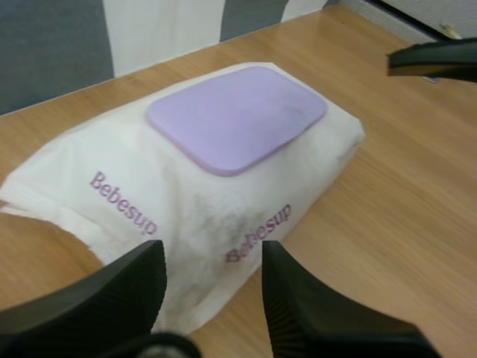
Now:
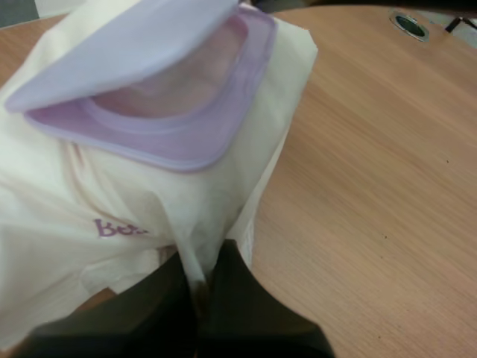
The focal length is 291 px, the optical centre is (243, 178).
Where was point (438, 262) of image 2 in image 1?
[433, 280]
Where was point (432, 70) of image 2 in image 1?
[442, 111]
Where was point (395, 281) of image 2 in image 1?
[390, 292]
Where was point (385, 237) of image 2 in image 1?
[384, 255]
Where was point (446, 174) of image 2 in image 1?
[448, 205]
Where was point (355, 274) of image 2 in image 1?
[353, 283]
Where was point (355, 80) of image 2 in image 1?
[365, 121]
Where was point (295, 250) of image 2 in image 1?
[303, 259]
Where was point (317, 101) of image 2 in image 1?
hidden
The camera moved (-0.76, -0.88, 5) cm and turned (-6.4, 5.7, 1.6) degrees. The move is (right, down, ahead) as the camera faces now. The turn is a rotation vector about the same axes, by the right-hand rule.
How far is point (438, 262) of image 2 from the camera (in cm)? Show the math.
In image 1: (433, 280)
Lens distortion: small
Corrected for the turn = (433, 280) rotated by (6.4, -5.7, -1.6) degrees = (391, 236)
Parallax in x = 391 - 438 = -47 px
Pixels from centre = 391 - 243 = 148 px
Depth = (focal length · move right - pixels from centre · move ahead) / parallax = (291 · (-0.76) - 148 · 5) / (-47) = (-221.16 - 740) / (-47) = -961.16 / (-47) = 20.5 cm
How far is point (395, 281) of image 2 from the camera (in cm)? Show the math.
In image 1: (390, 292)
Lens distortion: small
Corrected for the turn = (390, 292) rotated by (6.4, -5.7, -1.6) degrees = (353, 249)
Parallax in x = 353 - 395 = -42 px
Pixels from centre = 353 - 243 = 110 px
Depth = (focal length · move right - pixels from centre · move ahead) / parallax = (291 · (-0.76) - 110 · 5) / (-42) = (-221.16 - 550) / (-42) = -771.16 / (-42) = 18.4 cm
